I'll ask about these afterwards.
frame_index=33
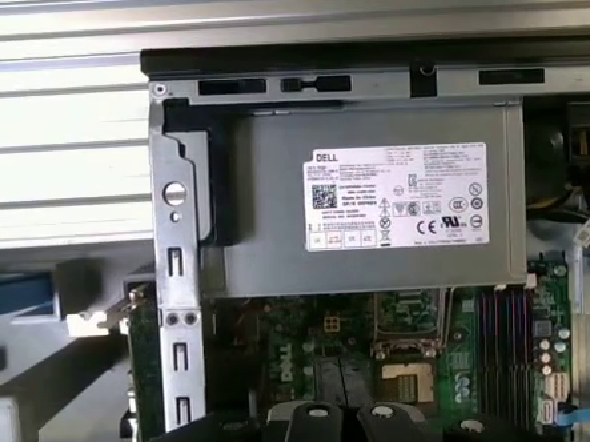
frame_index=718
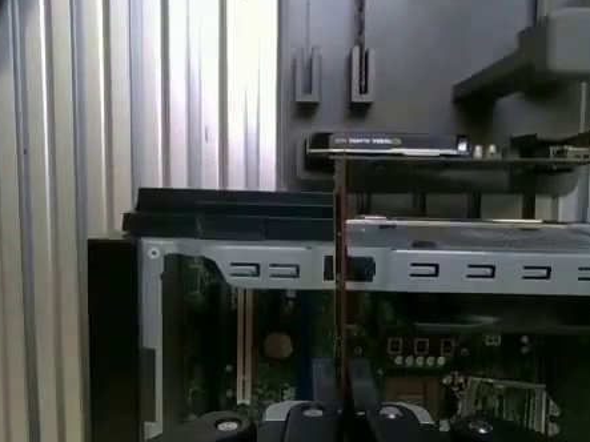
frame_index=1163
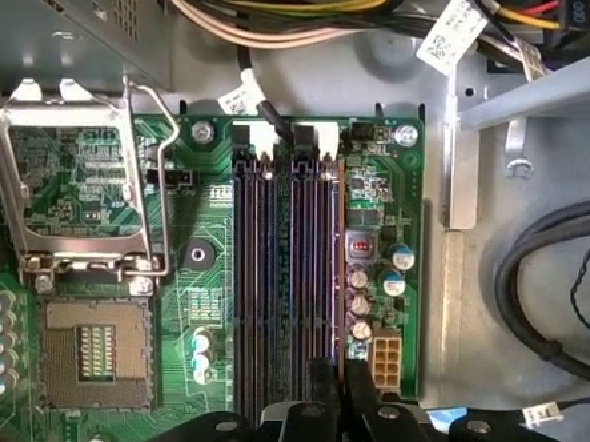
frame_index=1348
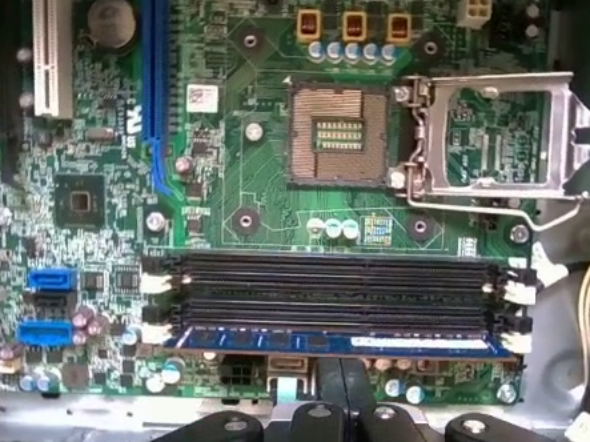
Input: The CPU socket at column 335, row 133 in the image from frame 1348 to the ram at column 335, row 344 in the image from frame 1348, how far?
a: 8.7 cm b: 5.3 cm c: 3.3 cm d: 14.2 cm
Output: a
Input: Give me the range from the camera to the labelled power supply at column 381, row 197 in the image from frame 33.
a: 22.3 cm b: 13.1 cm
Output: a
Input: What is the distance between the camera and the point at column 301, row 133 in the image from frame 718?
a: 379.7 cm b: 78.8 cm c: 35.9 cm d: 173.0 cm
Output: c
